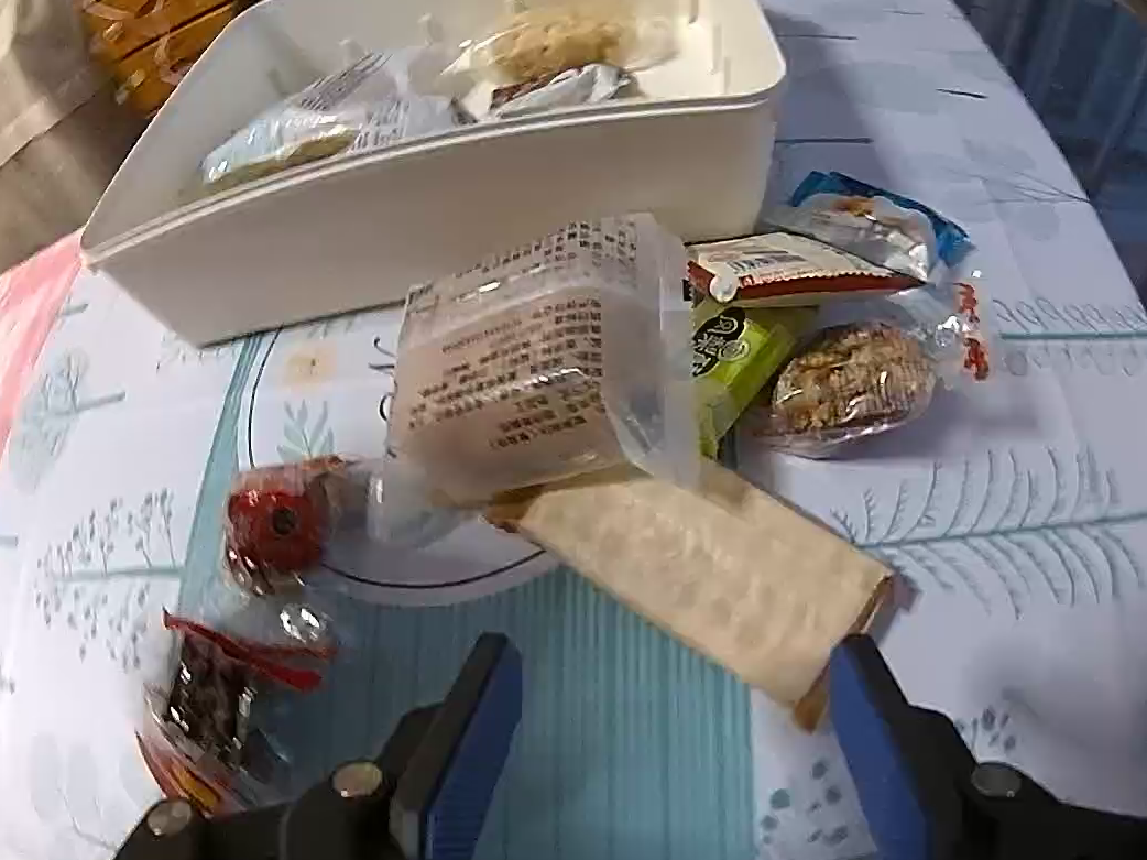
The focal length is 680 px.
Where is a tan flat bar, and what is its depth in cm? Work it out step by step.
Position in the image: (706, 574)
Endpoints: (652, 623), (746, 482)
Apparent size = sqrt((746 - 652)^2 + (623 - 482)^2) = 169 px
Actual size: about 5.3 cm
Distance from the camera = focal length * actual size / apparent size = 680 * 5.3 / 169 = 21.3 cm
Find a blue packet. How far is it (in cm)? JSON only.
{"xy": [876, 221], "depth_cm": 24.4}
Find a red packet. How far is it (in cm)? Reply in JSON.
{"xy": [276, 524], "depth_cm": 20.3}
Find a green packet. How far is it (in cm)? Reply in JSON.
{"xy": [733, 354], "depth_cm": 22.3}
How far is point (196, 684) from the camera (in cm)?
18.5
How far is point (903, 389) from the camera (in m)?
0.21
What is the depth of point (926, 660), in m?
0.20
